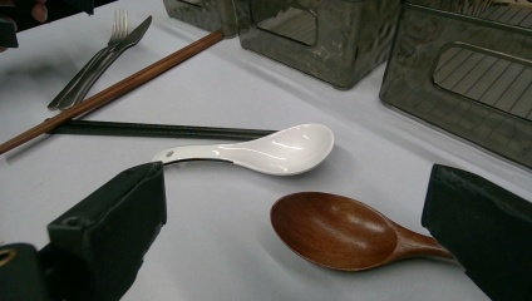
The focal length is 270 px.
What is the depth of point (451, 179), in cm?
7.6
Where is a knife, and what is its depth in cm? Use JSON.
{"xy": [73, 93], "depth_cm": 28.5}
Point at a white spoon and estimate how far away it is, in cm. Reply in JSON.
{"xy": [286, 153], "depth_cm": 18.3}
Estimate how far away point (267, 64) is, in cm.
28.3
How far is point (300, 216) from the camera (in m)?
0.147
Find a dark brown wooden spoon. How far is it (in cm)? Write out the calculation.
Location: (339, 233)
Edge pixels: (271, 212), (414, 255)
Apparent size = √((414 - 271)² + (255 - 212)²) = 149 px
Actual size ≈ 7.3 cm
Distance = focal length · actual size / apparent size = 270 · 7.3 / 149 = 13.2 cm
